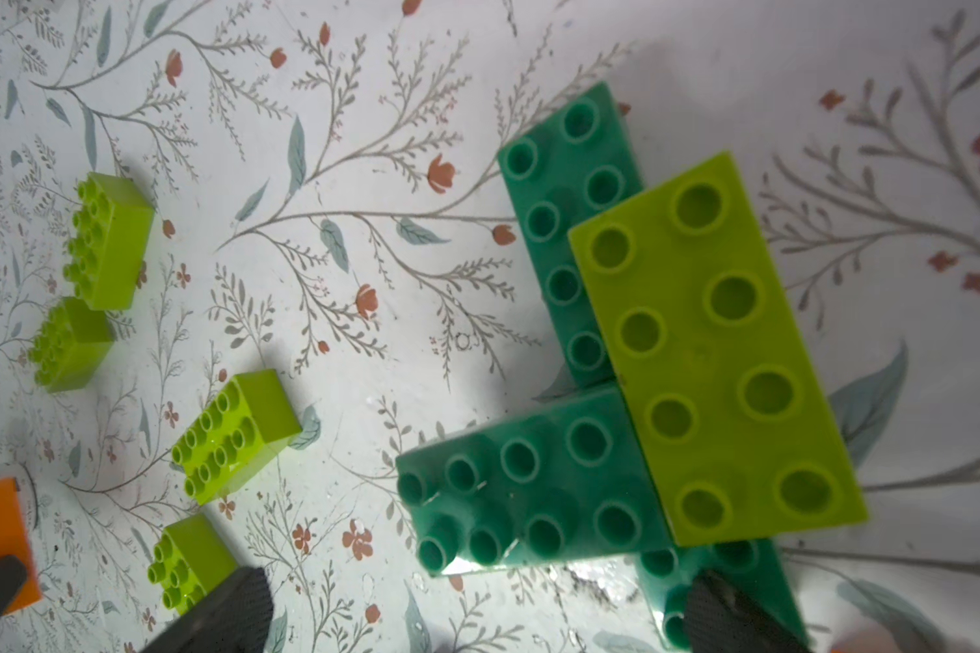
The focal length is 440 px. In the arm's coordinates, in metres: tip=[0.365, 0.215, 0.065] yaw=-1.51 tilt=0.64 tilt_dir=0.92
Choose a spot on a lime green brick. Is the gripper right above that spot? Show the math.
Lime green brick: pixel (718, 351)
Going straight down, the gripper lands at: (498, 579)
Offset right in the picture ≈ 0.043 m
Offset up in the picture ≈ 0.051 m
Picture right, in the arm's axes = (cos(yaw), sin(yaw)) = (cos(-1.51), sin(-1.51)) = (0.061, -0.998)
Picture up, in the arm's axes = (-sin(yaw), cos(yaw)) = (0.998, 0.061)
Move = offset right * picture right + offset up * picture up = 0.043 * (0.061, -0.998) + 0.051 * (0.998, 0.061) = (0.054, -0.040) m
Target = tip + move = (0.365, 0.215) + (0.054, -0.040) = (0.419, 0.175) m
Length of the move = sqrt(0.054^2 + (-0.040)^2) = 0.067 m
Lined up (within 0.02 m)? 0.067 >= 0.02, so no
